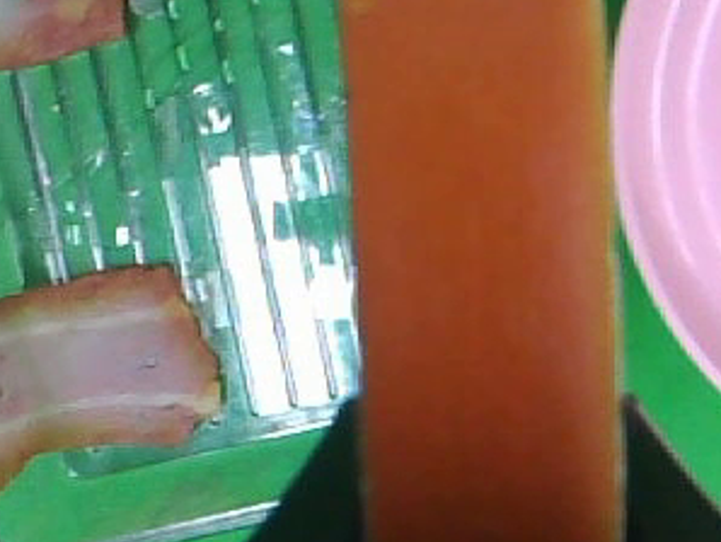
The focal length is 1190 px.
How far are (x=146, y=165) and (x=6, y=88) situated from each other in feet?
0.138

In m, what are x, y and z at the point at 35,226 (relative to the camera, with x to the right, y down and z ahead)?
(-0.088, -0.013, 0.336)

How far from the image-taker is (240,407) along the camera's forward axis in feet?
1.120

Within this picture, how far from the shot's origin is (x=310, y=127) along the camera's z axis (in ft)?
1.074

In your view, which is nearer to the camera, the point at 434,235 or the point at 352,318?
the point at 434,235

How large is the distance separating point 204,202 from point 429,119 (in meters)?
0.263

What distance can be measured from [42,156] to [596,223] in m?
0.278

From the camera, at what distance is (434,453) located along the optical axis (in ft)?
0.253

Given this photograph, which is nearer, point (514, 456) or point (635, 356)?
point (514, 456)

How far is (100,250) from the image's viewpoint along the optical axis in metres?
0.335

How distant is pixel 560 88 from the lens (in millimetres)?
73

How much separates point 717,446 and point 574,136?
11.27 inches

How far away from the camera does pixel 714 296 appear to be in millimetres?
316

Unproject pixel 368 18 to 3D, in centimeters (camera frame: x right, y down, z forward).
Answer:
(0.0, -1.6, 7.4)

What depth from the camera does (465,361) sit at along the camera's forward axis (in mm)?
76

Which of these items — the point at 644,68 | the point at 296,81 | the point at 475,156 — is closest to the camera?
the point at 475,156

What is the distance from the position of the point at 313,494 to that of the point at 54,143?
0.252 meters

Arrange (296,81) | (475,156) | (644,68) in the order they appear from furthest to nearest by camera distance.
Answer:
(296,81)
(644,68)
(475,156)

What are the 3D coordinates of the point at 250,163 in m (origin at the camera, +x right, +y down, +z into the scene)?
(-0.030, -0.030, 0.330)

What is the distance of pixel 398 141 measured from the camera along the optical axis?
7.4cm

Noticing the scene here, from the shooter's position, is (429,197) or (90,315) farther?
(90,315)

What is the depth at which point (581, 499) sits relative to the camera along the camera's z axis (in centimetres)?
7.8

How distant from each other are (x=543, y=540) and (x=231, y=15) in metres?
0.265
